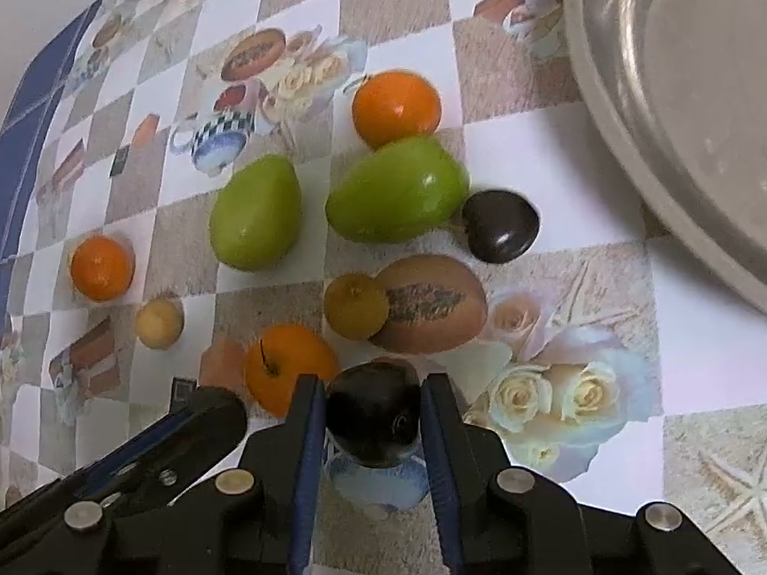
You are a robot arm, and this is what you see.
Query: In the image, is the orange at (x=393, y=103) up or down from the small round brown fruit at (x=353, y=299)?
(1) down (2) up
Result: 2
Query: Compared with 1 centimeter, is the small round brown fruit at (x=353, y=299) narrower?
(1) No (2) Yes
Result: 1
